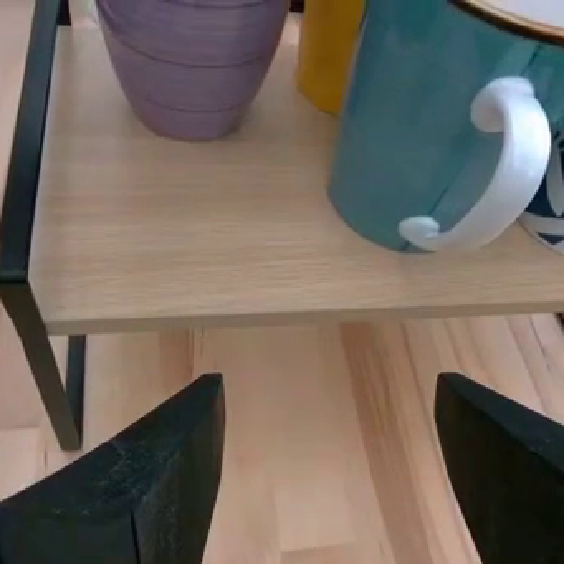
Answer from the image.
Suppose the handle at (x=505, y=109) stays put and the ribbed lavender mug is blown away from it. Would the ribbed lavender mug drift to the right in the photo?
A. yes
B. no
B
If the ribbed lavender mug and the handle traded places, would the handle then be on the right or left of the ribbed lavender mug in the photo?
A. left
B. right
A
Scanning sideways across the image, starting from which edge, right or left, would the shelf board at (x=195, y=238) turn up sooner?
A. right
B. left
B
